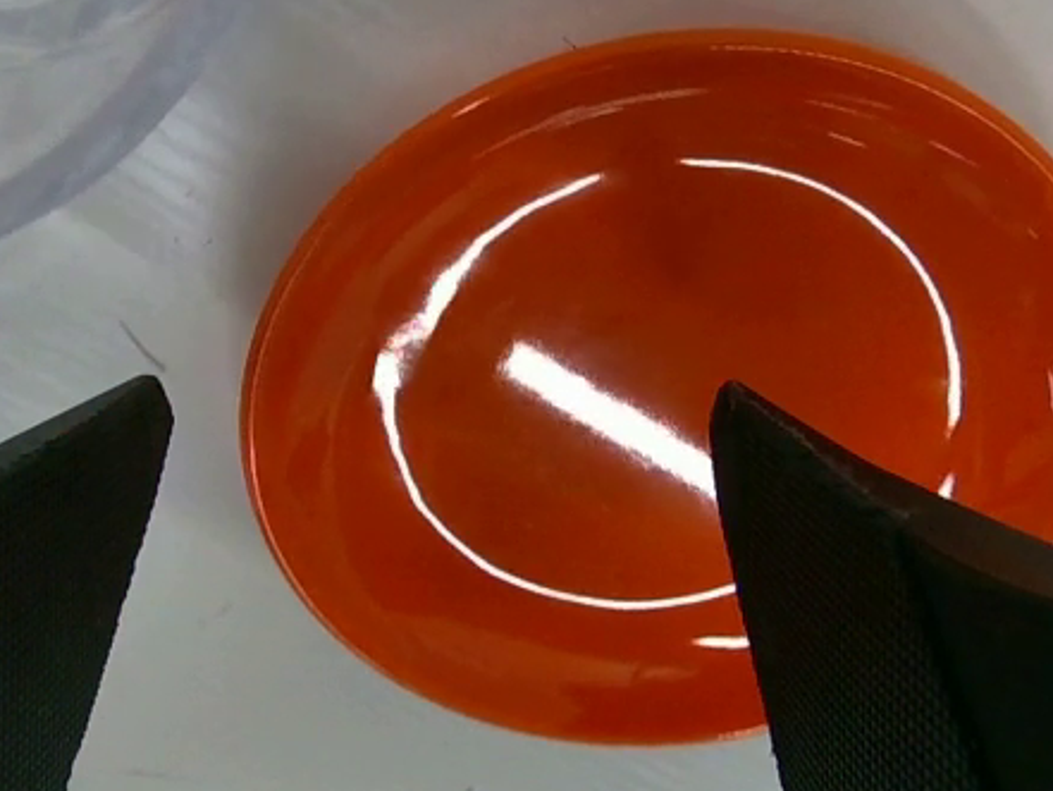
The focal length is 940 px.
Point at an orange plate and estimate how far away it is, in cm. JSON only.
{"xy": [686, 414], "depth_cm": 17.7}
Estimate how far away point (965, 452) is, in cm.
17.8
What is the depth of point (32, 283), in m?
0.168
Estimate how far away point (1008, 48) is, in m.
0.146
